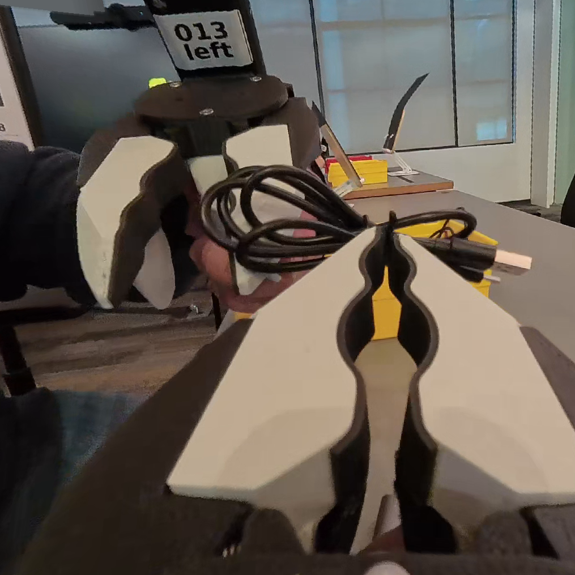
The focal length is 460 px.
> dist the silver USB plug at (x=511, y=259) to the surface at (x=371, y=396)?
Approx. 29.0 centimetres
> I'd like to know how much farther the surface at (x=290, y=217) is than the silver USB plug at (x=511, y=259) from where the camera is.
Approx. 2.4 centimetres
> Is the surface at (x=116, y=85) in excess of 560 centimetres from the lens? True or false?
False
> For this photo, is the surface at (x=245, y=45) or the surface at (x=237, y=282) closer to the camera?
The surface at (x=237, y=282)
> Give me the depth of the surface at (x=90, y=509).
Approx. 6.9 centimetres
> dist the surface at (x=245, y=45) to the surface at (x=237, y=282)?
Approx. 14.6 centimetres
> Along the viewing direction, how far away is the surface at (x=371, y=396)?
Approx. 40.7 centimetres
